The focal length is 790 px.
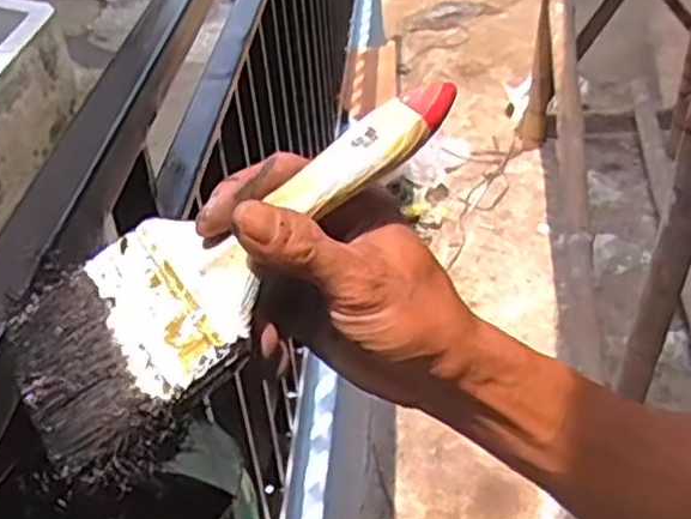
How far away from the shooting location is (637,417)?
386mm

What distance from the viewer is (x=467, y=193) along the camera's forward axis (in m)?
2.650

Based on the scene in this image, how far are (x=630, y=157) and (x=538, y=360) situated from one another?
2.518m

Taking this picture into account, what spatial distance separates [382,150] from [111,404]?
139mm

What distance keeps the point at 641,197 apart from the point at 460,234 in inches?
25.42

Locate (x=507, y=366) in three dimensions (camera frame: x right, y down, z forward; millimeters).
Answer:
(73, 48, 354)

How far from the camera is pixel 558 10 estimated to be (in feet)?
6.499

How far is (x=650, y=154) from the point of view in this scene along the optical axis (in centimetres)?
259.0

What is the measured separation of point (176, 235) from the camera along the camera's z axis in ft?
1.080

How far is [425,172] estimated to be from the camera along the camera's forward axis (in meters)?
2.594

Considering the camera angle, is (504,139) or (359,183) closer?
(359,183)

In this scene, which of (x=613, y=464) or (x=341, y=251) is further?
(x=613, y=464)

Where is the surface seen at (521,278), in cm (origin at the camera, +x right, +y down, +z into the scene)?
(51.0, 5.6, 227.9)

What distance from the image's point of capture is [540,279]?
88.07 inches

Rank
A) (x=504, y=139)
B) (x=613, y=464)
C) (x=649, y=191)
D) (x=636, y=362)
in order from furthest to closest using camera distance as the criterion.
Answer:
(x=504, y=139), (x=649, y=191), (x=636, y=362), (x=613, y=464)

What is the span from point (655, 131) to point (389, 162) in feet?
8.419

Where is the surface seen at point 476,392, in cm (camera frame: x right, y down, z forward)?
(5.8, 5.9, 35.1)

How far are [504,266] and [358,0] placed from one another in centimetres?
105.6

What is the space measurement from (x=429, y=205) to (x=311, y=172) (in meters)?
2.232

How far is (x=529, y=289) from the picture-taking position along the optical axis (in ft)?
7.240

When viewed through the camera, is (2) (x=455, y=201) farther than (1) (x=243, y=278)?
Yes

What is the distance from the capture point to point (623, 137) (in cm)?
274.8

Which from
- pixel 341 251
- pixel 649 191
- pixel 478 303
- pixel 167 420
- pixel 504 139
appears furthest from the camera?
pixel 504 139
